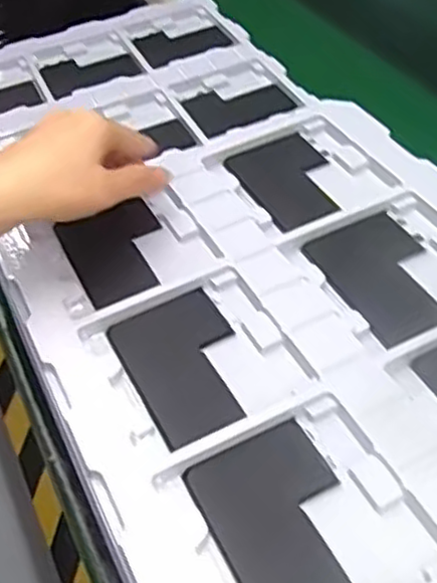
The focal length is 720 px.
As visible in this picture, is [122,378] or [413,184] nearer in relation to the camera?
[122,378]

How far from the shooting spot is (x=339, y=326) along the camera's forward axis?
0.397 meters

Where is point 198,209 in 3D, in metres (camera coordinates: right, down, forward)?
(-0.013, -0.053, 0.463)

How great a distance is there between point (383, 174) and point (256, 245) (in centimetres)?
10.9

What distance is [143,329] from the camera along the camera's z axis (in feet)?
1.341

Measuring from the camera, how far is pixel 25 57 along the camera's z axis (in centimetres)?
71.0

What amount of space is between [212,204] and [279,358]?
0.122 meters

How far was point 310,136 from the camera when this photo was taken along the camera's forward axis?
525 mm

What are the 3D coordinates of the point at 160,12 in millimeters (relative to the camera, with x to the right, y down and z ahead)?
(-62, -299, 754)

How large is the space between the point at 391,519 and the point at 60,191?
22.7 cm

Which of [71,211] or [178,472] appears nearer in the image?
[178,472]

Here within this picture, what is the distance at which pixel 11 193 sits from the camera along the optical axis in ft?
1.202

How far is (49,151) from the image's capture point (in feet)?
1.244

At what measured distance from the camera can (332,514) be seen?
13.28 inches

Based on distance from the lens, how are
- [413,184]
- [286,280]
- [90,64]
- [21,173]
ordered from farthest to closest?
[90,64], [413,184], [286,280], [21,173]

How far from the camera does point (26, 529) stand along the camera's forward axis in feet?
3.693

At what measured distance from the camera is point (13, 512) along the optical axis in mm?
1126

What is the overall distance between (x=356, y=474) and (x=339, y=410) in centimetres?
3.2

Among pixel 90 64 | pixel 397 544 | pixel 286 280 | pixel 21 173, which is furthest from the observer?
pixel 90 64

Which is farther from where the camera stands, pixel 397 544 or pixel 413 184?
pixel 413 184

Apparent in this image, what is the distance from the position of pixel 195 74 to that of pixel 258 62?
0.060 metres

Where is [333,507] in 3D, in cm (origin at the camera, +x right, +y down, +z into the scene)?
(5.0, 9.6, 34.0)

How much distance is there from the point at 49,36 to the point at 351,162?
1.278ft
